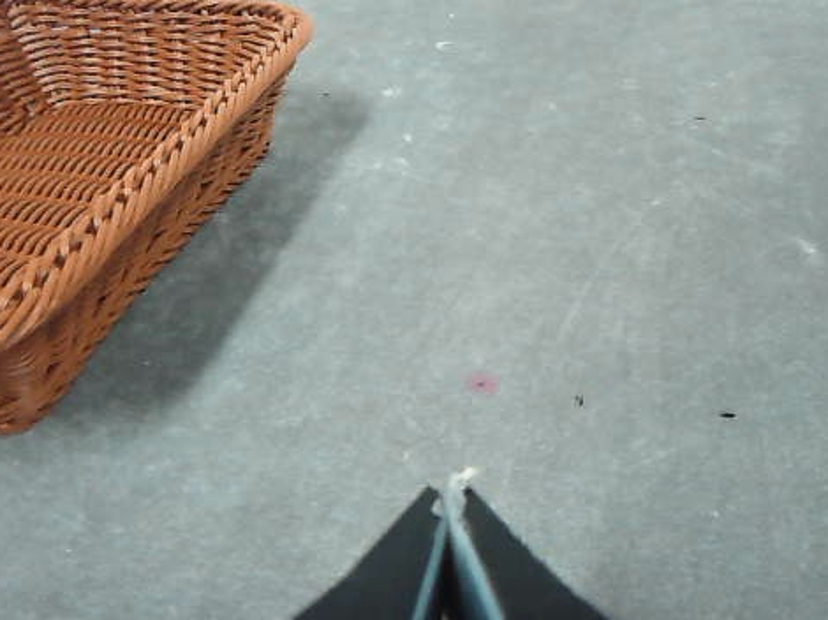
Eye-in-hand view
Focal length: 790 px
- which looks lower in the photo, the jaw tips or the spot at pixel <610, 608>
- the spot at pixel <610, 608>
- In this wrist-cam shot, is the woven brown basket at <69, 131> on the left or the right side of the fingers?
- left
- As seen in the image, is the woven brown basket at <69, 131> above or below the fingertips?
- above
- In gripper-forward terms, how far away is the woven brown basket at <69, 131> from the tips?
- about 13.0 inches
